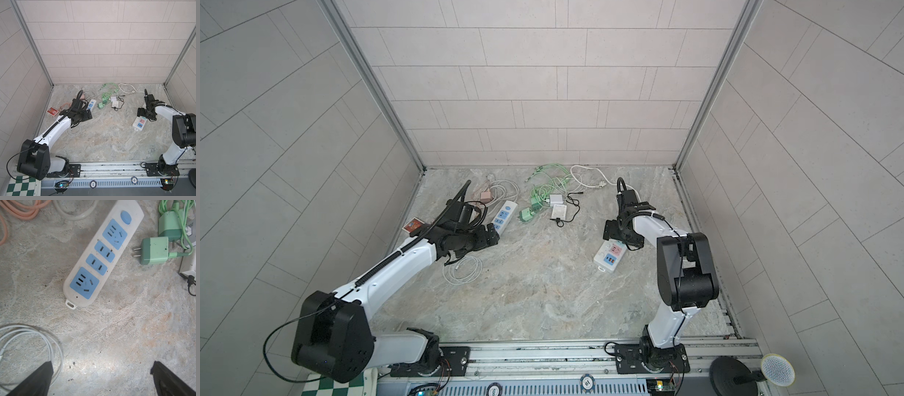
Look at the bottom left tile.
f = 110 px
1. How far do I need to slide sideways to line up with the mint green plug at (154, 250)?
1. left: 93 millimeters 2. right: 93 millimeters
2
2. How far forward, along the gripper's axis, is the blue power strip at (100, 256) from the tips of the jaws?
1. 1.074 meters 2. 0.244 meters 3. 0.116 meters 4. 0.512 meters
3
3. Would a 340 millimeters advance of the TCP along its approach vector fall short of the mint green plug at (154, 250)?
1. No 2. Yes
1
